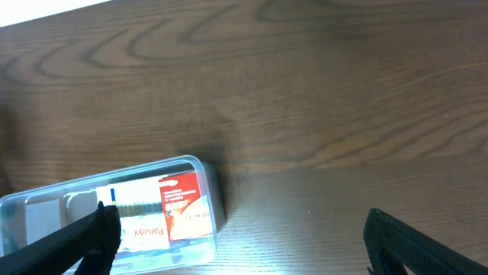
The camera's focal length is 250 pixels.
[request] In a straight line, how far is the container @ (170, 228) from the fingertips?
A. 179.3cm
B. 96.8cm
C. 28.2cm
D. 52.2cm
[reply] C.
